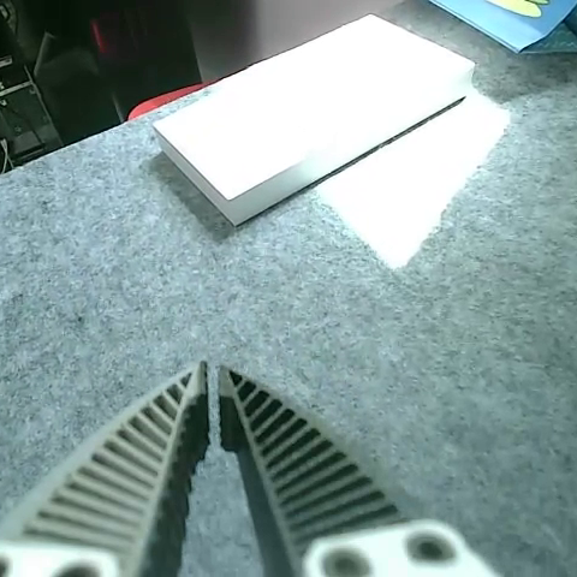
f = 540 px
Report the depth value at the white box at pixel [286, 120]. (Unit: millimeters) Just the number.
342
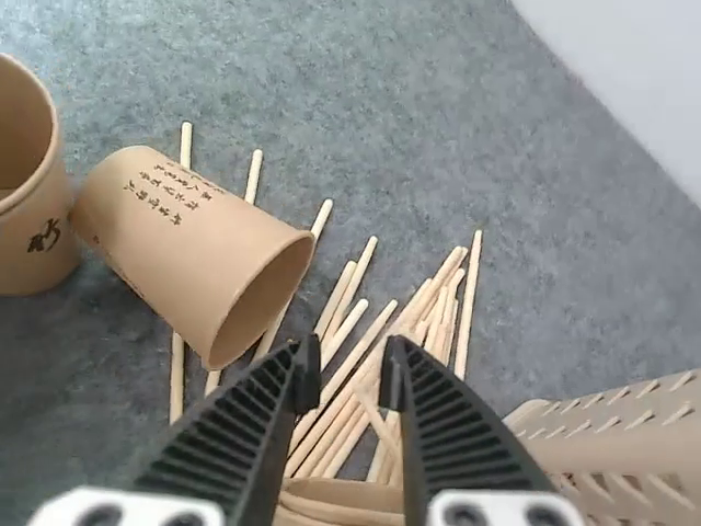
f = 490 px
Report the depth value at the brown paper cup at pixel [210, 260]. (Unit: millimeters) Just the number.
184
